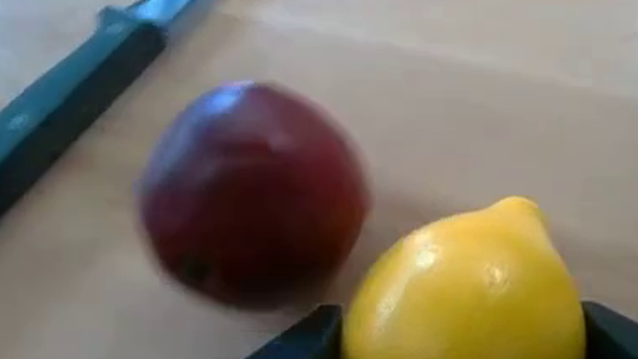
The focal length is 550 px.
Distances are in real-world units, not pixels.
straight-line distance the point at (x=212, y=263) to the point at (x=264, y=165)	21 mm
greater camera distance (the point at (x=73, y=66), the point at (x=571, y=327))	the point at (x=73, y=66)
direct distance the point at (x=571, y=327)–the point at (x=73, y=66)	164 mm
viewer distance to the point at (x=264, y=165)	105 mm
